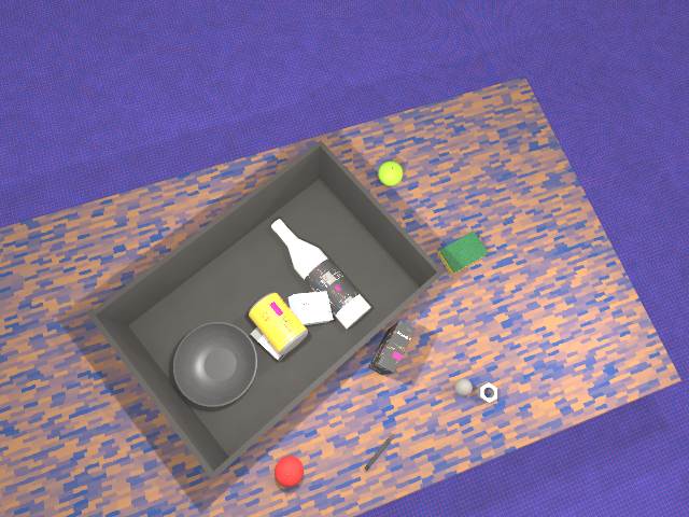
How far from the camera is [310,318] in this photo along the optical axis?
1.00 m

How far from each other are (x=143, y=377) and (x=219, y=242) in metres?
0.33

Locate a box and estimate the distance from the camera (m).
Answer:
(392, 348), 0.930 m

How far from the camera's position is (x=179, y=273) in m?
1.05

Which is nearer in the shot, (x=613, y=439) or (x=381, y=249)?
(x=381, y=249)

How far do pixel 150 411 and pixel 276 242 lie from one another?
1.554 ft

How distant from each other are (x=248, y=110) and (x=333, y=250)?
1.16 meters

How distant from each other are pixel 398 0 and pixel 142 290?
1947mm

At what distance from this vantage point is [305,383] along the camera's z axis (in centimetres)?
106.9

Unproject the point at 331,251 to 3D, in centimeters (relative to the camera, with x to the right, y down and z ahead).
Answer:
(-3.3, -1.7, 115.5)

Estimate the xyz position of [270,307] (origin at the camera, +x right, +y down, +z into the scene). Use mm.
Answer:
(-147, 98, 937)

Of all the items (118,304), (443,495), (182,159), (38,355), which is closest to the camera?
(118,304)

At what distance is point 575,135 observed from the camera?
6.935 feet

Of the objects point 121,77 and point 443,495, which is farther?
point 121,77

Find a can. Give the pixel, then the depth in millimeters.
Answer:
(278, 323), 926 millimeters

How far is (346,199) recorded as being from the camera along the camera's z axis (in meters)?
1.15

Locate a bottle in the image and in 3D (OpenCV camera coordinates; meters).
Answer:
(323, 277), at (-0.047, 0.043, 1.059)

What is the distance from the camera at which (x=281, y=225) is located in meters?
1.11

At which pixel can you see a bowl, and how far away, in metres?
(214, 364), 1.064 metres

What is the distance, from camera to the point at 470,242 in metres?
1.15

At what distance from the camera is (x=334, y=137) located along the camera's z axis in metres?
1.24
